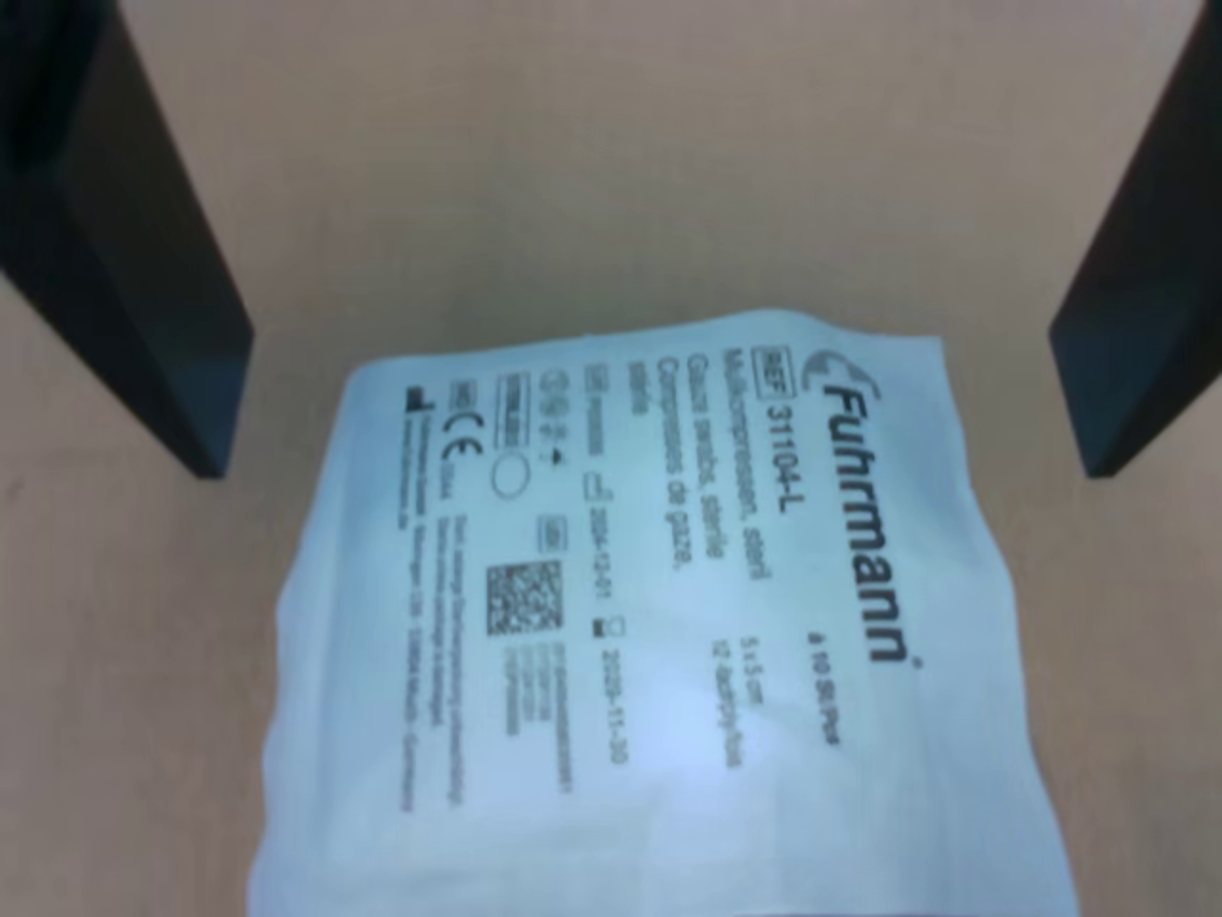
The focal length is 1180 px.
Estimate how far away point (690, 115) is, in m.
0.208
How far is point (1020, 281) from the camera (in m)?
0.189
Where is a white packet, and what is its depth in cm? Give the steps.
Pixel: (652, 640)
Edge pixels: (279, 614), (1014, 614)
Size in the image = 1014 - 279 = 735 px
Real size ≈ 8.0 cm
Distance = focal length * real size / size in the image = 1180 * 8.0 / 735 = 12.8 cm
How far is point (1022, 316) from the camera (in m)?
0.186
